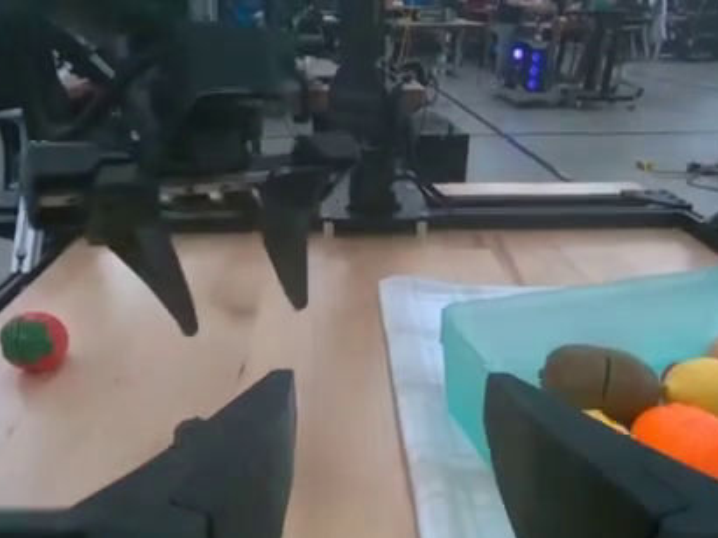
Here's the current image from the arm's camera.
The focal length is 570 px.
**How far is it from the fingertips to the kiwi at pixel <599, 377> in cm?**
25.9

**how far left-right is the lemon at pixel <708, 384> relative to the hand
Use cm. Positive means right.**
+20.8

**In the direction the gripper is pointing, how far off is the lemon at pixel <708, 384> in cm?**
19.6

